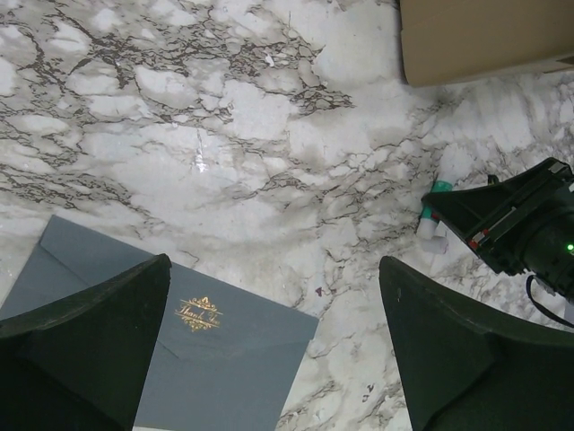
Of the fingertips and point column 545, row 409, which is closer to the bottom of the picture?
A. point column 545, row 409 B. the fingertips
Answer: A
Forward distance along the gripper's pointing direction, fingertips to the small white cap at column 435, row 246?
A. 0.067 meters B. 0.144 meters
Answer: B
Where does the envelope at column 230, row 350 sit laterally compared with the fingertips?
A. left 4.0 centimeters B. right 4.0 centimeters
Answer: A
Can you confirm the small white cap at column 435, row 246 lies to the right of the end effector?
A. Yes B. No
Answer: A
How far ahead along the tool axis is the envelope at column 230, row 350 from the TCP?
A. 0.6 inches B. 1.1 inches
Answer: A
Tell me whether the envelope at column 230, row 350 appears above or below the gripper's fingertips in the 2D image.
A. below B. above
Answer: A
